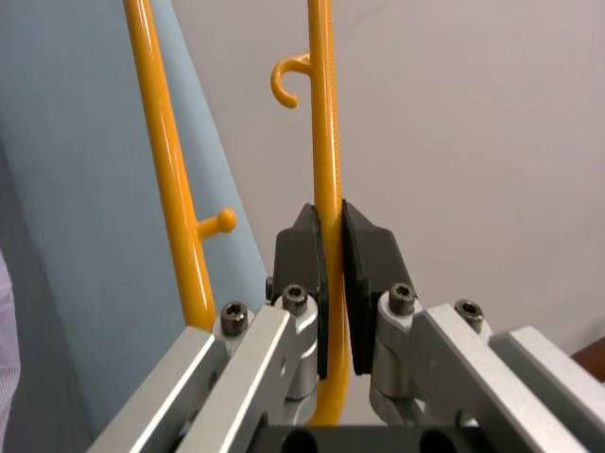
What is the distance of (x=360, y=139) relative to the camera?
2.389 feet

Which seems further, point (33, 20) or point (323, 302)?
point (33, 20)

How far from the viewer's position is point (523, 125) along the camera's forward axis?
0.70 m

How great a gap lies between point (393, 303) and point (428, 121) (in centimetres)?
71.8

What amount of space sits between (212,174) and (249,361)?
60.9 centimetres

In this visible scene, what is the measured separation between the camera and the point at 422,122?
71.9 centimetres

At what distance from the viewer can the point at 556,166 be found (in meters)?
0.69

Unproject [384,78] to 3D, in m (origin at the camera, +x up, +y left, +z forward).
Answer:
(0.266, -0.201, 0.730)

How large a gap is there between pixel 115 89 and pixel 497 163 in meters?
0.85

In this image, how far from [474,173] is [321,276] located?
73.0 centimetres

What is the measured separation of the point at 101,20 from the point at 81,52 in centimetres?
6.7

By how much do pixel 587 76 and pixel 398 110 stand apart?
426 mm

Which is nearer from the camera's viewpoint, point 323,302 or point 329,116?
point 323,302

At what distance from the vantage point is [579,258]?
2.230 feet

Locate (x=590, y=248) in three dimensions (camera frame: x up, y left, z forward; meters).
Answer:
(-0.036, -0.649, 0.679)

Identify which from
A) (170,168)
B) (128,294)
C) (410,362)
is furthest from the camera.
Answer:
(128,294)

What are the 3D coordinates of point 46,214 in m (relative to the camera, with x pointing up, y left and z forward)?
(0.019, 0.516, 0.616)

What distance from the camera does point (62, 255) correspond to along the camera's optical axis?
0.61 metres

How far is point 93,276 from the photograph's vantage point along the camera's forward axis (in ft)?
1.99

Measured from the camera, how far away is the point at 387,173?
28.35 inches

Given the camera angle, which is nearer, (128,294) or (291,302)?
(291,302)

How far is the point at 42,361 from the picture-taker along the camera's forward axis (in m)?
0.50

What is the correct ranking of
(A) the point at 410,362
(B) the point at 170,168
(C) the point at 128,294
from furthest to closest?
(C) the point at 128,294
(B) the point at 170,168
(A) the point at 410,362
